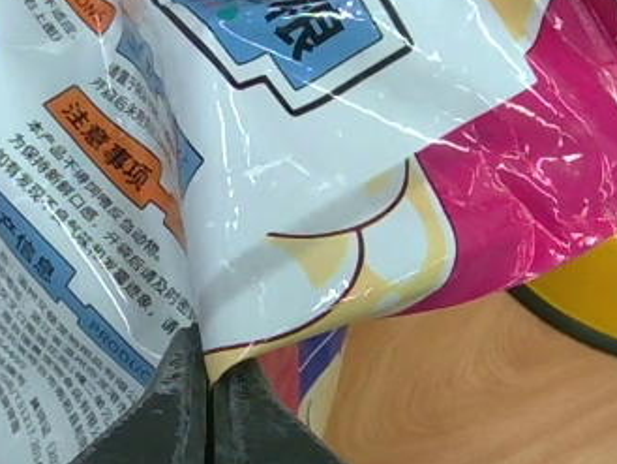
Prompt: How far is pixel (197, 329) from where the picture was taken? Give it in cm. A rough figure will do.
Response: Looks like 14 cm.

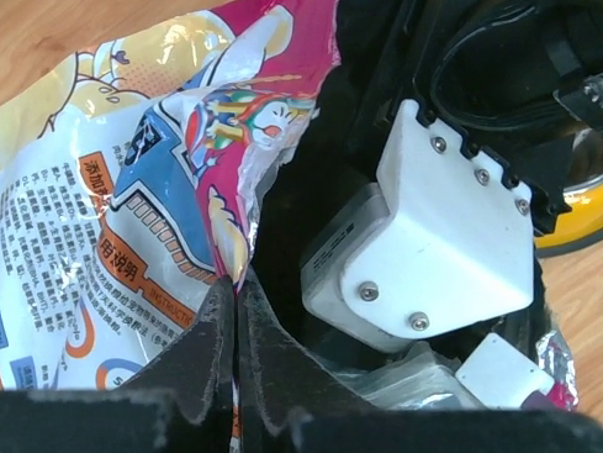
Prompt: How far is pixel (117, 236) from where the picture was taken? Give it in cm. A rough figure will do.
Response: Looks like 18 cm.

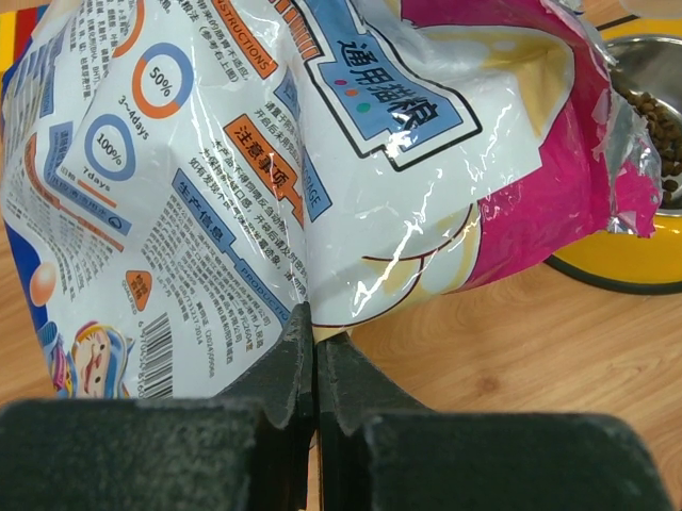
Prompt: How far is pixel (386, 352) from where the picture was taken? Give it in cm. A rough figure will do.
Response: Looks like 33 cm.

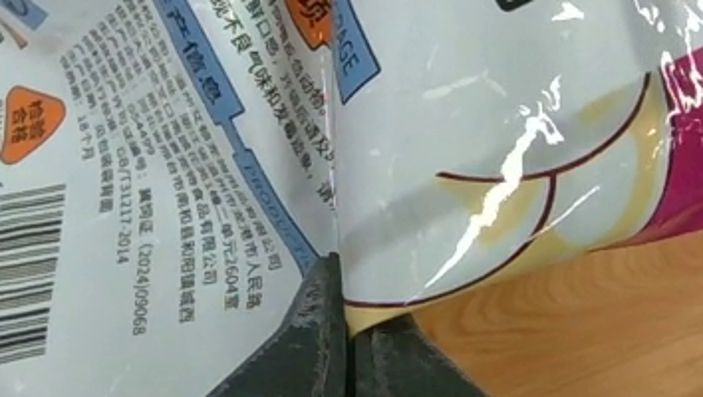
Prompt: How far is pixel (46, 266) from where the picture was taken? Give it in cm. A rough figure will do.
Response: Looks like 16 cm.

